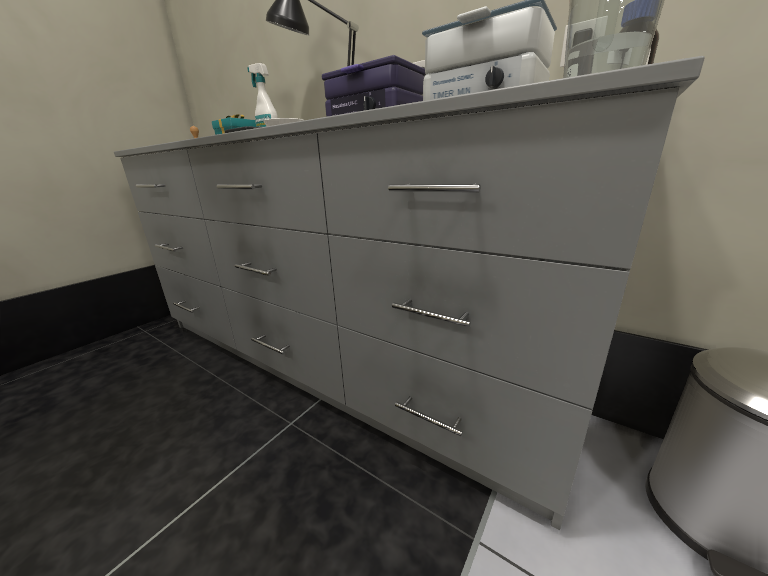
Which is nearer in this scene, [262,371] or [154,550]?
[154,550]

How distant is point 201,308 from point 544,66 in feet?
4.643

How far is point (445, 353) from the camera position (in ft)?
2.193

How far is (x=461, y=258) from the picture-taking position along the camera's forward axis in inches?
22.68

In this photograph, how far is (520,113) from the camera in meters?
0.450

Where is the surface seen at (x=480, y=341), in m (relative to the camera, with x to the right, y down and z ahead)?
(0.190, 0.106, 0.610)

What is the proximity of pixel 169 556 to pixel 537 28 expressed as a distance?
3.943 feet

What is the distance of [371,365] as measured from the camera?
0.820 meters

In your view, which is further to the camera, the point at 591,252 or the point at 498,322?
the point at 498,322

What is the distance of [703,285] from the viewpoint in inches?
28.90

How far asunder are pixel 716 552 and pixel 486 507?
0.416 meters

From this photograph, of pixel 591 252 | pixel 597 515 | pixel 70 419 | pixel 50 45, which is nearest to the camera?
pixel 591 252

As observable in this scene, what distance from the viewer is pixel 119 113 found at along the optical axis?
145.0 centimetres

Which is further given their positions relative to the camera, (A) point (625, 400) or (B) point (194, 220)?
(B) point (194, 220)

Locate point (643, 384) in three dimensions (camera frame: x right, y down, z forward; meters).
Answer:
(0.723, 0.269, 0.862)

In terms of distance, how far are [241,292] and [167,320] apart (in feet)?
3.106

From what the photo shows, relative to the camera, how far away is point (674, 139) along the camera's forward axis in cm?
68.4

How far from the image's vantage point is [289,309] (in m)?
0.960

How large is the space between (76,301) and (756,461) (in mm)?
2264

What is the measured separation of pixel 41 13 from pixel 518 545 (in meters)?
2.359

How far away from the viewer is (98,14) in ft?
4.387

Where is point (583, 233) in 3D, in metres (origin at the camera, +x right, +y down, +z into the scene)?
(0.293, -0.080, 0.454)

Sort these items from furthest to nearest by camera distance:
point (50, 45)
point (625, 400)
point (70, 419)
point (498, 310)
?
point (50, 45) > point (70, 419) > point (625, 400) > point (498, 310)
